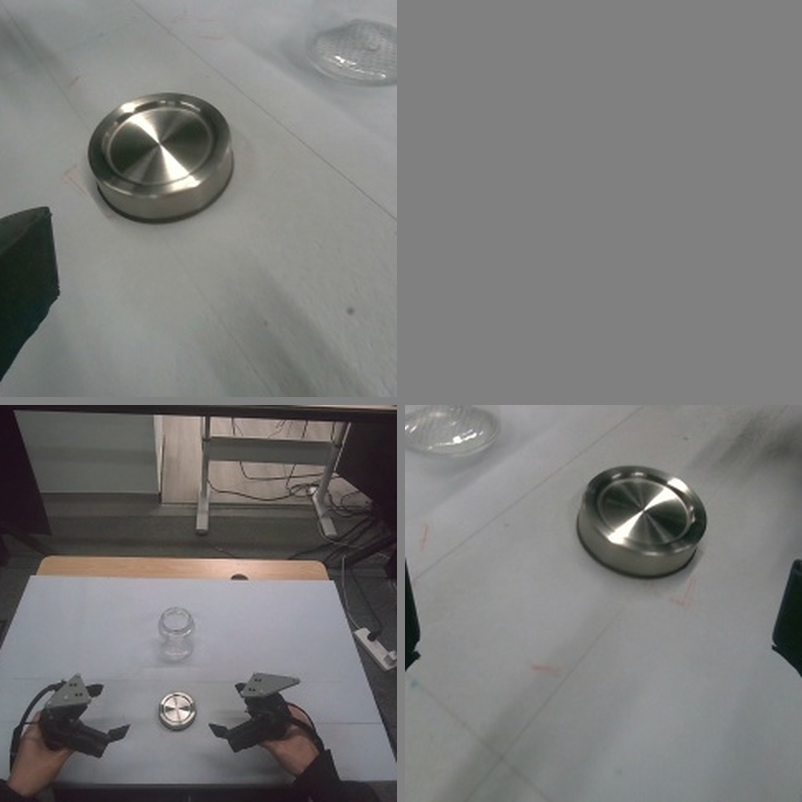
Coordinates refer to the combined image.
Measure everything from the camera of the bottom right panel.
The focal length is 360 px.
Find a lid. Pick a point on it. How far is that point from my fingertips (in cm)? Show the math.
Where the fingertips would meet: at (590, 587), depth ≈ 10.8 cm
Lid: at (642, 519), depth ≈ 19.9 cm
Ahead = object depth - fingertip depth = 19.9 - 10.8 = 9.1 cm
Right of the fingertips ≈ 3.3 cm
Down from the fingertips ≈ -4.2 cm
Straight-line distance = √(ahead² + right² + down²) = √(9.1² + 3.3² + (-4.2)²) = 10.6 cm
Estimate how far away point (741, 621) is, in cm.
19.1
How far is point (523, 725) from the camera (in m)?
0.151
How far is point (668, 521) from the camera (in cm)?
20.1
